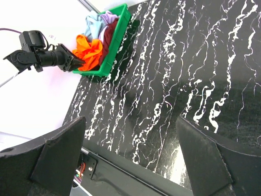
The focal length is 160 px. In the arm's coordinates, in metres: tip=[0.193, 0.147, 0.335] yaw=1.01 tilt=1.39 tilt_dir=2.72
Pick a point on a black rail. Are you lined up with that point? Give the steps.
Black rail: at (122, 172)
Spot straight below the gripper: (213, 156)
Offset right in the image ≈ -0.279 m
Offset up in the image ≈ -0.023 m
Image right, in the arm's axes = (cos(yaw), sin(yaw)) = (cos(1.01), sin(1.01)) = (0.532, 0.847)
Image up, in the arm's axes = (-sin(yaw), cos(yaw)) = (-0.847, 0.532)
Move = offset right × image right + offset up × image up = -0.279 × (0.532, 0.847) + (-0.023) × (-0.847, 0.532) = (-0.129, -0.249) m
New position = tip + move = (0.193, 0.147) + (-0.129, -0.249) = (0.064, -0.102) m
Length of the move = √((-0.129)² + (-0.249)²) = 0.280 m
Lined up (within 0.02 m)? 0.280 ≥ 0.02, so no
